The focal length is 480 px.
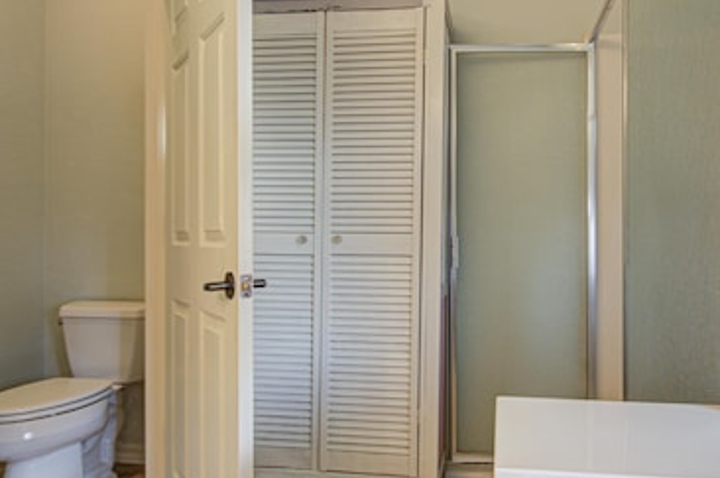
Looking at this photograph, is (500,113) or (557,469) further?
(500,113)

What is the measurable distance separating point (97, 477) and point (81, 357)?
0.47 m

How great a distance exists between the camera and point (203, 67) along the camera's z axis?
1382 millimetres

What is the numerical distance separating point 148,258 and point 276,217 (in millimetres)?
437

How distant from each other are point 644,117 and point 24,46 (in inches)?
99.7

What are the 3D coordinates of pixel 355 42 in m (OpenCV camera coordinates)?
(0.00, -0.71, 1.72)

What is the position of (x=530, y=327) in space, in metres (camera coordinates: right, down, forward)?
(0.76, 0.38, 2.00)

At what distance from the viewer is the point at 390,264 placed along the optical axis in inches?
67.1

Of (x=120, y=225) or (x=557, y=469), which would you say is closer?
(x=557, y=469)

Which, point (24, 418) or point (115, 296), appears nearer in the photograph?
point (24, 418)

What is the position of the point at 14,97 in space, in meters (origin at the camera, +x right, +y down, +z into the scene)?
(-1.44, -0.61, 2.30)

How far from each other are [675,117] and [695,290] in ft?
1.29

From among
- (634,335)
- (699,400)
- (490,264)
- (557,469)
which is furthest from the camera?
(490,264)

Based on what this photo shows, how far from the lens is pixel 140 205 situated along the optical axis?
234 cm

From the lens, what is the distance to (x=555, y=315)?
1968 millimetres

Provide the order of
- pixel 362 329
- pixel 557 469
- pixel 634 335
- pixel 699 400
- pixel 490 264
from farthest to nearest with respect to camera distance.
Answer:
pixel 490 264 > pixel 362 329 > pixel 634 335 > pixel 699 400 > pixel 557 469

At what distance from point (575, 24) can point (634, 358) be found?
1.44m

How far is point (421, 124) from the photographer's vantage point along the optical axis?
1657mm

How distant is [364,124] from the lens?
1716 mm

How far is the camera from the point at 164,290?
1.75 metres

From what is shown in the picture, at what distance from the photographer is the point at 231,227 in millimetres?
1202

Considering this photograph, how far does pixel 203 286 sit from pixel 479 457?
4.56 feet

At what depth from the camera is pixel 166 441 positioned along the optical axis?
1.73 m
